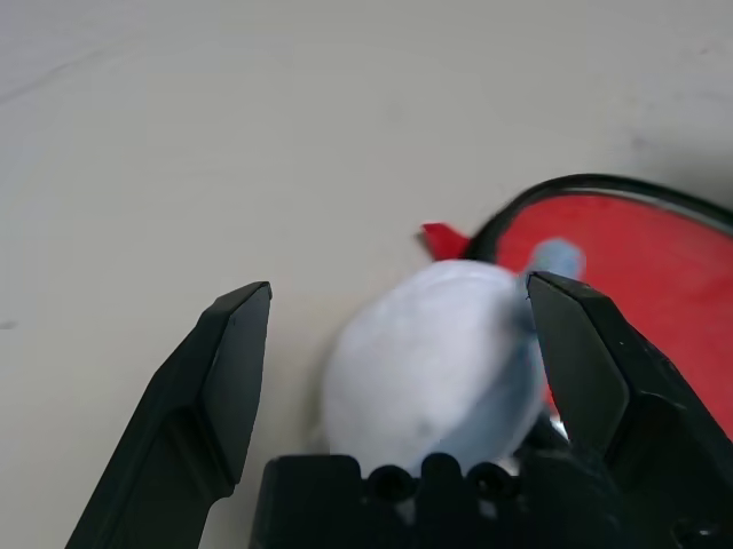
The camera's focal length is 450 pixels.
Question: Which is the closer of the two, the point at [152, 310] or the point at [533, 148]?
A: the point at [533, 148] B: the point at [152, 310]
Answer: B

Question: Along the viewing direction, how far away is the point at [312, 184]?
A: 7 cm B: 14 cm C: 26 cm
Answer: C

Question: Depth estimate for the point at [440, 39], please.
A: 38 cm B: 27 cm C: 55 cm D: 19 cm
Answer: A

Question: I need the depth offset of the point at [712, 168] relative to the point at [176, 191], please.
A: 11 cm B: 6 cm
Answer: B

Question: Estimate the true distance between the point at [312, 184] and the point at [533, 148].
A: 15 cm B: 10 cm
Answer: A

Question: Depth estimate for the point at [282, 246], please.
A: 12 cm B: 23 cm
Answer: B

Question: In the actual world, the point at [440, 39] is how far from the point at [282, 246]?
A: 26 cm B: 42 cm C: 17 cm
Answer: A

